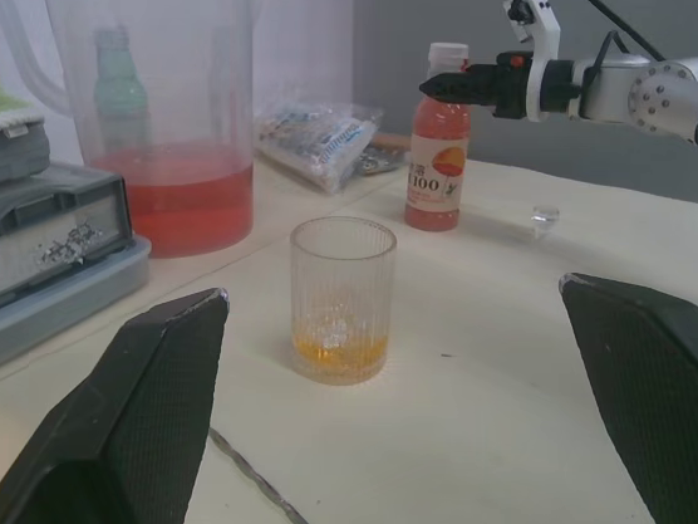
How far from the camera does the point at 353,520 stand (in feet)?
0.79

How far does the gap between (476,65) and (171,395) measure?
479mm

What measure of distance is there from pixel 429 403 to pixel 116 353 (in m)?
0.27

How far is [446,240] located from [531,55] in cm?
19.7

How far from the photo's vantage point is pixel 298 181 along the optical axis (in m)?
0.68

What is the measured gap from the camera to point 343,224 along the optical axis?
0.35 meters

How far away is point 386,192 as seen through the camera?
0.66m

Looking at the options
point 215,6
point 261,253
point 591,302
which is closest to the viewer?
point 591,302

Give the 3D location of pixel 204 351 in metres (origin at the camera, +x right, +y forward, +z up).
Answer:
(-0.025, 0.085, -0.015)

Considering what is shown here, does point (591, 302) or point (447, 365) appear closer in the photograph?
point (591, 302)

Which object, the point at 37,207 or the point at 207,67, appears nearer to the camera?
the point at 37,207

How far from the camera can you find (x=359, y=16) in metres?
1.00

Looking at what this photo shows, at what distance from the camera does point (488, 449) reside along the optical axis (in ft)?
0.93

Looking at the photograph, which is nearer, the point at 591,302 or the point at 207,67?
the point at 591,302

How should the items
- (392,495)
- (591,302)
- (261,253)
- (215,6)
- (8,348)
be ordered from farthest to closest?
1. (261,253)
2. (215,6)
3. (8,348)
4. (392,495)
5. (591,302)

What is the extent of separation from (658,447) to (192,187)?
43.3 centimetres

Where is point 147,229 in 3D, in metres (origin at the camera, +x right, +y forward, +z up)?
(-0.186, 0.453, 0.030)

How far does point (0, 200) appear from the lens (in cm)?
33.8

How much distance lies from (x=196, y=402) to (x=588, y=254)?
1.676 feet

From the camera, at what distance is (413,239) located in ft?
1.74

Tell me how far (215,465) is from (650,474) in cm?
24.1

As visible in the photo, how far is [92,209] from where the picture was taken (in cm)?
38.5

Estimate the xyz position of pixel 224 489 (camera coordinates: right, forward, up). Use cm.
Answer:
(-6.5, 25.5, -11.7)
